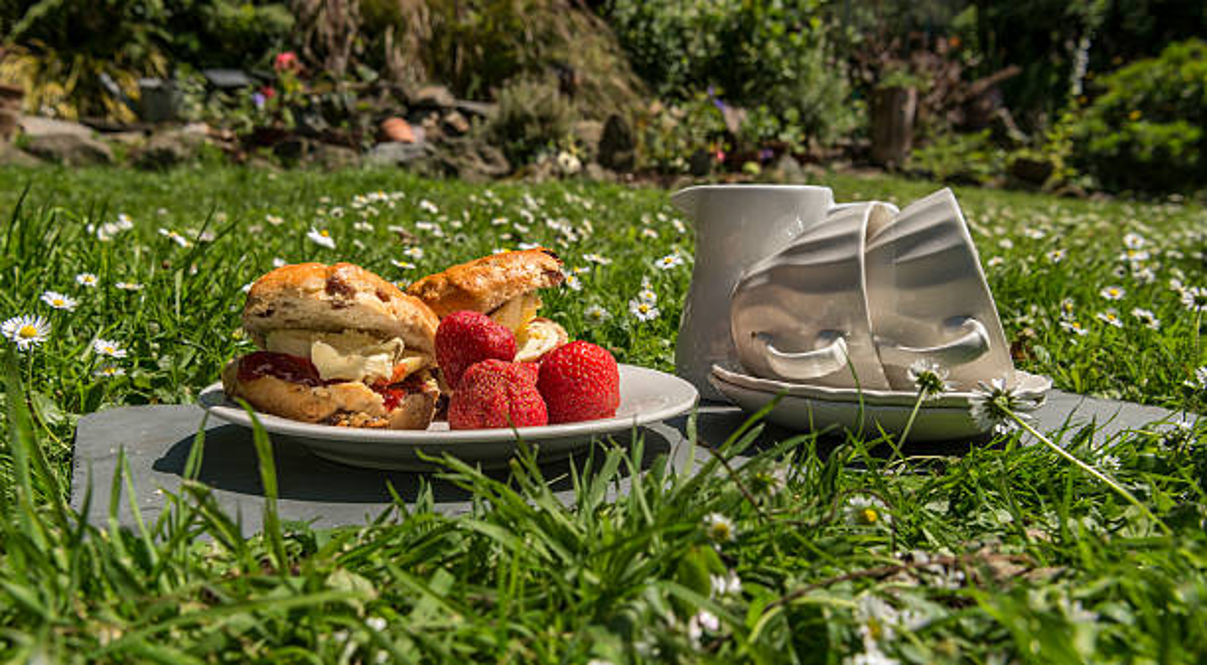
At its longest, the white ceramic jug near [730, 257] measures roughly ten centimetres.
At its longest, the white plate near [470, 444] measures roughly seventeen centimetres.
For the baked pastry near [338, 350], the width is seven centimetres.
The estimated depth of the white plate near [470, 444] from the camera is thirty-nine centimetres.
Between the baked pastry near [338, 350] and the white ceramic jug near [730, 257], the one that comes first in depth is the baked pastry.
